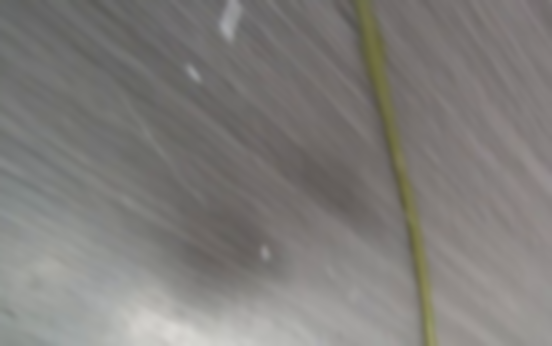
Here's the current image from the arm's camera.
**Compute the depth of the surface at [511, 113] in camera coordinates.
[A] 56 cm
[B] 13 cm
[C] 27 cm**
[B]

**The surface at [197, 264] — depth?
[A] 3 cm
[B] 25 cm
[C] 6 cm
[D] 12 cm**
[D]

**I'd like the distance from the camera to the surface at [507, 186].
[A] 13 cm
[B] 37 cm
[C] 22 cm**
[A]

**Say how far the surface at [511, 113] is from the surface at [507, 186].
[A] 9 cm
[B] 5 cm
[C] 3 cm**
[C]

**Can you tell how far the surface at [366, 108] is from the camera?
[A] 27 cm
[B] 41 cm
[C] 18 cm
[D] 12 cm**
[D]

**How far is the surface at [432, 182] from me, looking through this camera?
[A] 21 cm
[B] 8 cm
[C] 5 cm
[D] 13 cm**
[D]

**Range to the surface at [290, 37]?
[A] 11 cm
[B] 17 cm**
[A]

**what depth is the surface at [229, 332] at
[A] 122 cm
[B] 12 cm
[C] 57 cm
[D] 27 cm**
[B]

